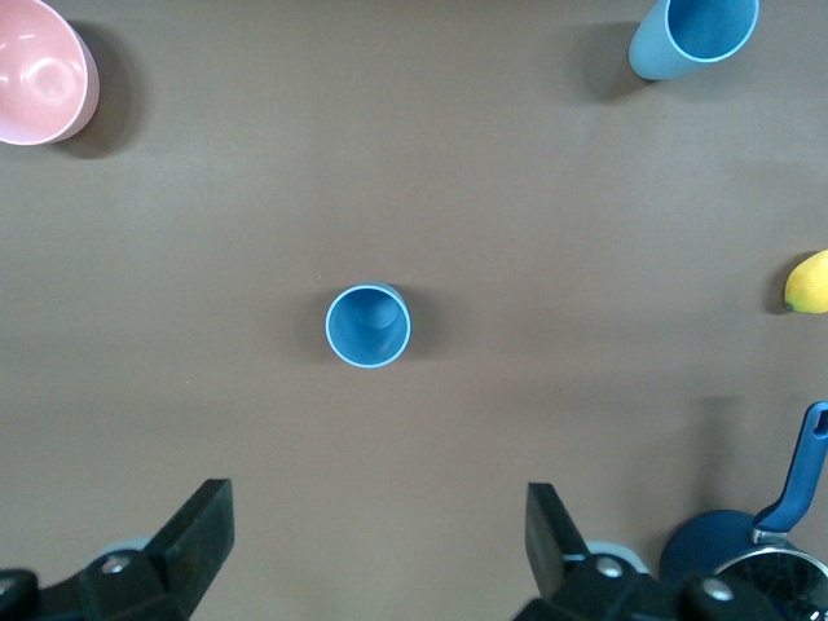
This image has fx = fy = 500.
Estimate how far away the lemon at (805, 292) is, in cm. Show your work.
Physical size ~ 5.7 cm
Edge pixels: (805, 259), (805, 312)
Size in pixels = 312 - 259 = 53 px
Distance from the camera = focal length * physical size / size in pixels = 500 * 5.7 / 53 = 53.8 cm
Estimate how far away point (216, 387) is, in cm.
58.5
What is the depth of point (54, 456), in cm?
60.1
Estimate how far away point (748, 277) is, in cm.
56.2
